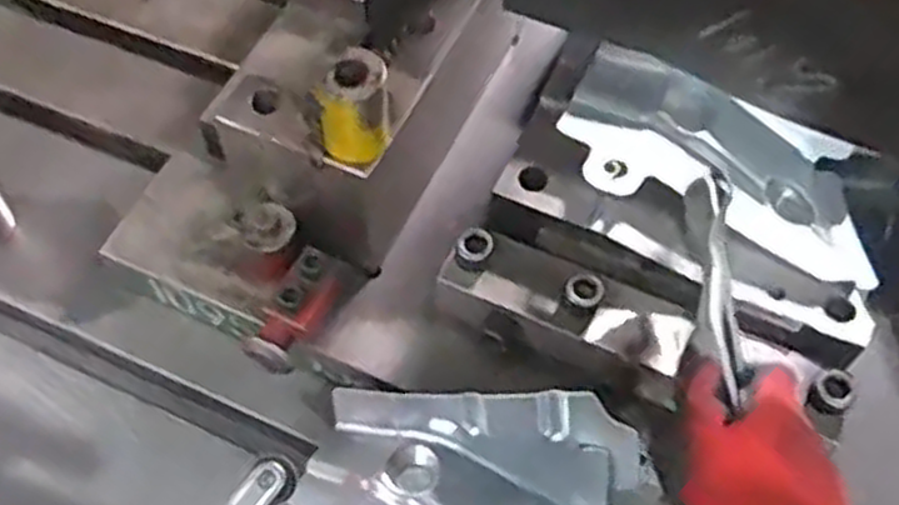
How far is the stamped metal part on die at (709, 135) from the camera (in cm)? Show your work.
Endpoints: (569, 100), (876, 279)
True size ≈ 22.8 cm
Size in the image = √((876 − 569)² + (279 − 100)²) = 355 px
Focal length ≈ 910 px
Depth = focal length × true size / size in the image = 910 × 22.8 / 355 = 58.4 cm
